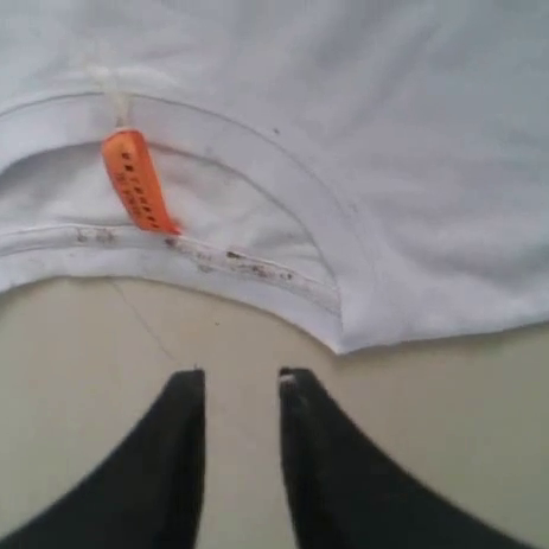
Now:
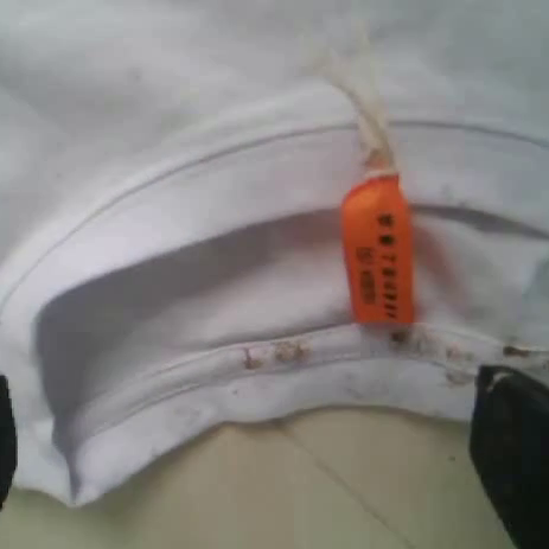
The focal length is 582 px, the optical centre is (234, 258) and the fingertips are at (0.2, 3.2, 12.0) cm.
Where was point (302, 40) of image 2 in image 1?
[171, 30]
